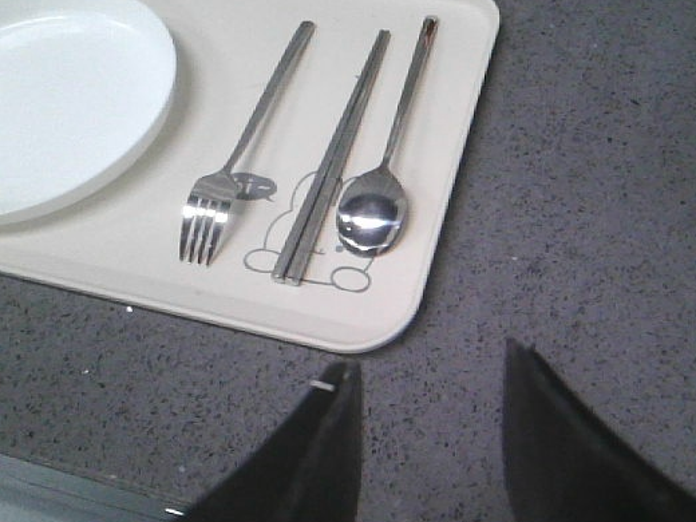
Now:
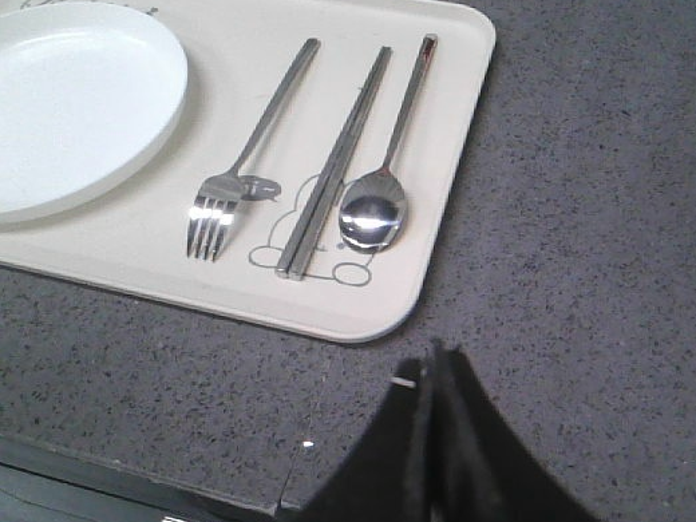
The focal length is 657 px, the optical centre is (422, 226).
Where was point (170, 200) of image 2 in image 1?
[162, 200]
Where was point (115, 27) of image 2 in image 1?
[100, 10]
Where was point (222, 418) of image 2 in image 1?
[220, 431]
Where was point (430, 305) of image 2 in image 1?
[431, 312]
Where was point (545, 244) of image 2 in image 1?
[550, 246]
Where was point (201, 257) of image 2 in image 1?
[195, 261]
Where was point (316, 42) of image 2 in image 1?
[311, 25]
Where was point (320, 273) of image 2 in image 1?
[318, 278]
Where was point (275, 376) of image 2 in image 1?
[273, 387]
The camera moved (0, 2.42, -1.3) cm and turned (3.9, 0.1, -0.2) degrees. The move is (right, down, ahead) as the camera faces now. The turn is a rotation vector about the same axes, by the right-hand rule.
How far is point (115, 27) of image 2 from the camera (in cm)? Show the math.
In image 1: (100, 10)
Lens distortion: small
Without the rotation = (100, 10) rotated by (-3.9, -0.1, 0.2) degrees = (106, 57)
Disparity in y = 57 - 27 = 30 px
Pixels from centre = 57 - 226 = -169 px
Depth = (focal length * move down - pixels from centre * move ahead) / disparity = (657 * 2.42 - (-169) * (-1.3)) / 30 = (1589.94 - 219.7) / 30 = 1370.24 / 30 = 45.7 cm
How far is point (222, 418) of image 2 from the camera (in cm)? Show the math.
In image 1: (220, 431)
Lens distortion: small
Without the rotation = (220, 431) rotated by (-3.9, -0.1, 0.2) degrees = (213, 481)
Disparity in y = 481 - 418 = 63 px
Pixels from centre = 481 - 226 = 255 px
Depth = (focal length * move down - pixels from centre * move ahead) / disparity = (657 * 2.42 - 255 * (-1.3)) / 63 = (1589.94 - (-331.5)) / 63 = 1921.44 / 63 = 30.5 cm
